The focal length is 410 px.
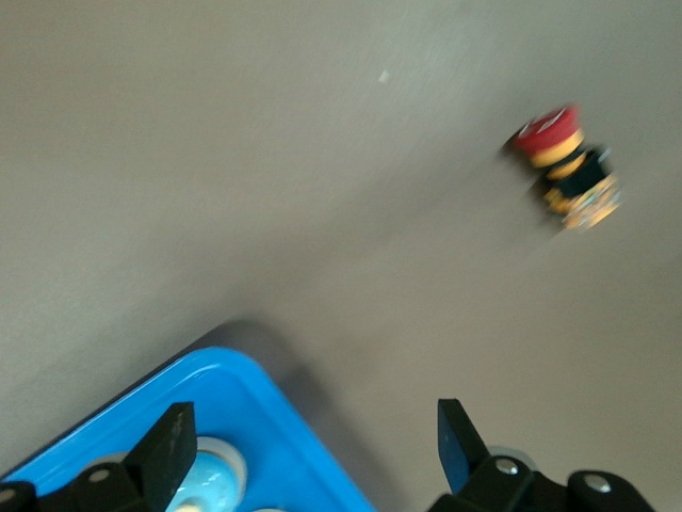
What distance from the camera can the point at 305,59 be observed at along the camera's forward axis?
26.7 cm

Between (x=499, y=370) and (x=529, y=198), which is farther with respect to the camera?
(x=499, y=370)

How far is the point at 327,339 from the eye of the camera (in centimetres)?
30.4

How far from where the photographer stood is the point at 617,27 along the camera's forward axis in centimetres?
28.2

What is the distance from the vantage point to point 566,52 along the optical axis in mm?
282

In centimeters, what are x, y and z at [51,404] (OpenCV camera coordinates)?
(-20.9, 10.5, 29.2)

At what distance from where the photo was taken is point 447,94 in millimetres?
280

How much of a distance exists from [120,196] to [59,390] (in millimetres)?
147

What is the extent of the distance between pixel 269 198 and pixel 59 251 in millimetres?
145

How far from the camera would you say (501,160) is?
0.956 ft

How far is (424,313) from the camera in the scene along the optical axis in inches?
12.10

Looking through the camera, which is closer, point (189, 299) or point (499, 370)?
point (189, 299)

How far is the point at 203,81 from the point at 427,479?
13.47 inches

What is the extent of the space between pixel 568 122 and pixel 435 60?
95mm

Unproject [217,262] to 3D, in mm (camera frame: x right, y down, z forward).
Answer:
(-87, 4, 286)

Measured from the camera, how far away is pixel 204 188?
27.6 cm

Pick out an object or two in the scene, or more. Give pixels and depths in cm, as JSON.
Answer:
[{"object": "red push button", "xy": [564, 166], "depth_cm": 27.0}, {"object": "bell", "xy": [207, 480], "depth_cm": 27.9}]

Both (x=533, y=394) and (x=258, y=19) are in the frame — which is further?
(x=533, y=394)
